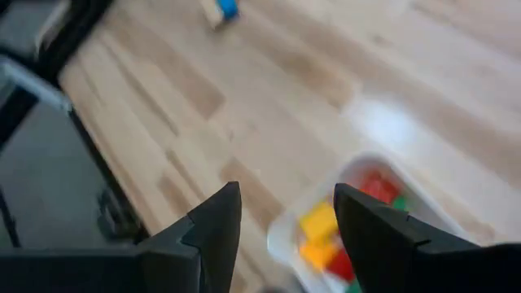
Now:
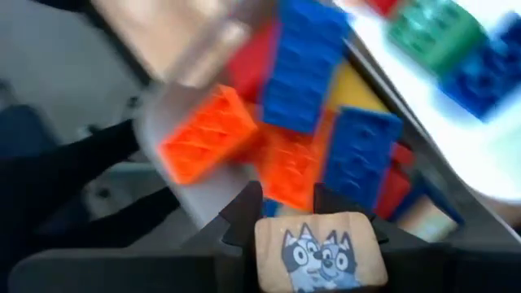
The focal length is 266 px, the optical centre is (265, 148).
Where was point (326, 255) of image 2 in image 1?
moved
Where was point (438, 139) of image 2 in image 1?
out of view
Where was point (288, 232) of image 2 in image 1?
moved
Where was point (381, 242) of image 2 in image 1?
on the gripper
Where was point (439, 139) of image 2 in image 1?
out of view
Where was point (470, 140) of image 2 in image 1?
out of view
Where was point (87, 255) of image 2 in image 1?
on the gripper
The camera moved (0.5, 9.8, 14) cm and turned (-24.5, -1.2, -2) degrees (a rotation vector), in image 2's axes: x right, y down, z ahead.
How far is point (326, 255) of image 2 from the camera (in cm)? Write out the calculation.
Same point in image 1: it moved, so can't triangulate
Depth by eye ~ 5.2 cm
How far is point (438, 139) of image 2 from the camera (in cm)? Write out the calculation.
Same point in image 1: out of view, so can't triangulate
Depth by eye ~ 17.5 cm
